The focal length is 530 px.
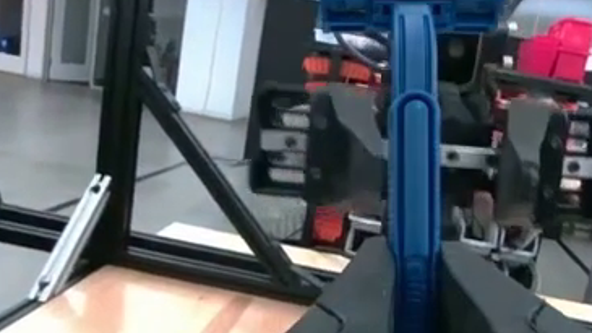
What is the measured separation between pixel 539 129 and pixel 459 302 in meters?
0.189

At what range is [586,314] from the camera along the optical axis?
64.8 cm

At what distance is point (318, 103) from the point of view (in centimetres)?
25.5

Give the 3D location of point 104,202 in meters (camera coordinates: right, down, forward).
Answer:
(-0.216, 0.041, 0.625)

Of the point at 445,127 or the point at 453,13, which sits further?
the point at 445,127

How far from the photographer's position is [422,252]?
0.095m

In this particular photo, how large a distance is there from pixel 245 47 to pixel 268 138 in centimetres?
499.7

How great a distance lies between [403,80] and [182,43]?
540.2cm

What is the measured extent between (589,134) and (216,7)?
17.011 feet

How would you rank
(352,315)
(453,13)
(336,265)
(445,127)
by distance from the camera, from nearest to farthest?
(352,315) → (453,13) → (445,127) → (336,265)

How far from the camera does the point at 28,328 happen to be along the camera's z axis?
1.631 ft

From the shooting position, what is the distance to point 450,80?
11.04 inches

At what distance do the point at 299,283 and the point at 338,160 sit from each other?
1.272ft

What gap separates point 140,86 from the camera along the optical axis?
0.614m

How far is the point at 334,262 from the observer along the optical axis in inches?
28.37

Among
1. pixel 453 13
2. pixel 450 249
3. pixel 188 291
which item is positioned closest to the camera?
pixel 450 249

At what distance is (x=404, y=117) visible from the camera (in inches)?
4.03

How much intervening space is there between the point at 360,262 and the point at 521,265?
233.2cm

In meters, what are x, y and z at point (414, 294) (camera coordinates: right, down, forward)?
(0.022, 0.023, 0.093)

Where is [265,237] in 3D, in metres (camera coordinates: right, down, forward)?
(-0.033, 0.082, 0.612)

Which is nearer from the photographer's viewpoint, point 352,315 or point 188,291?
point 352,315

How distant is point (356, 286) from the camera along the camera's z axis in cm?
8.0

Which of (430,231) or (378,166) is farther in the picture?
(378,166)
